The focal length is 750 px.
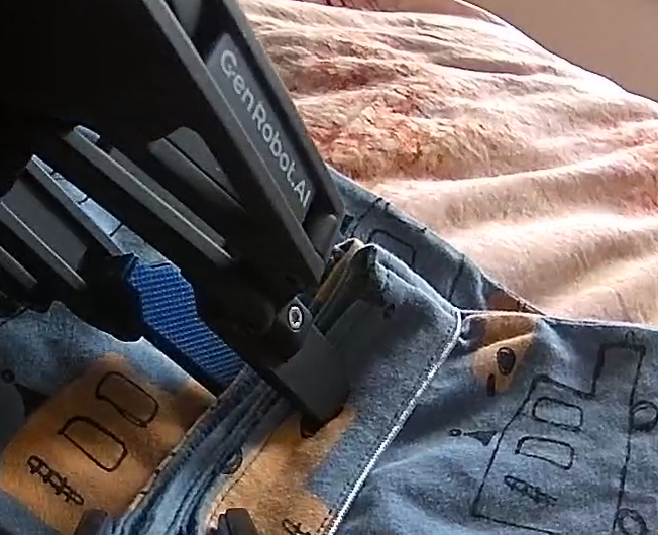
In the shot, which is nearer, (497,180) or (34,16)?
(34,16)

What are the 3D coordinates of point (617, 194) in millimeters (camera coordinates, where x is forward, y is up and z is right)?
(363, 39, 148)

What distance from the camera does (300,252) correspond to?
0.144 meters

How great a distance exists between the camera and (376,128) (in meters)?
0.327

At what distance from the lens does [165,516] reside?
5.17 inches

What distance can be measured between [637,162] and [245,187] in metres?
0.316

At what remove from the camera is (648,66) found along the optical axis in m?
1.479

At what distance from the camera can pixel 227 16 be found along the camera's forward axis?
11.0 cm

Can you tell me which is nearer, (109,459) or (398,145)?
(109,459)

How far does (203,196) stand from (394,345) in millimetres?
82

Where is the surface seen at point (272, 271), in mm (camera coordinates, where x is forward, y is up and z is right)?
(154, -1, -11)

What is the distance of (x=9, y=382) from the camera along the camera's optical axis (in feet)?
0.582

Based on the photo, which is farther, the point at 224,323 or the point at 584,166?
the point at 584,166

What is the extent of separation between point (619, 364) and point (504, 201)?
116 mm

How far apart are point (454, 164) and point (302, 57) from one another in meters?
0.094

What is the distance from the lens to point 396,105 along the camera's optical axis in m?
0.349

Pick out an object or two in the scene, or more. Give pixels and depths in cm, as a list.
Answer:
- pants (563, 452): 19.4 cm

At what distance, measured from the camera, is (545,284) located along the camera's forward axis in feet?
0.940
